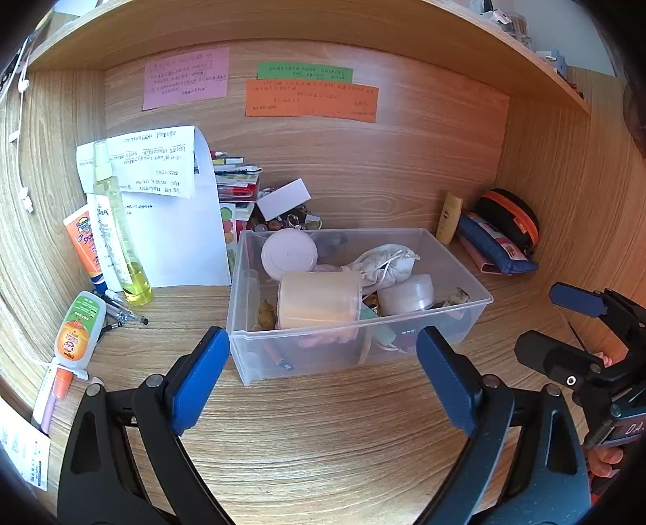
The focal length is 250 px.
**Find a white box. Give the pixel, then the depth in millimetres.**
(x=282, y=198), 334 mm

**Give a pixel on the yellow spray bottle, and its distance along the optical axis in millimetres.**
(x=116, y=225), 208 mm

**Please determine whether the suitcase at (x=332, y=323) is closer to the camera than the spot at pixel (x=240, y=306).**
not found

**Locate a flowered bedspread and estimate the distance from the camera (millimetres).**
not in view

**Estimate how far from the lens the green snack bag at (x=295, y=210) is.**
not in the image

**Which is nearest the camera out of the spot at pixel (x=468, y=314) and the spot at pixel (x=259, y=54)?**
the spot at pixel (x=468, y=314)

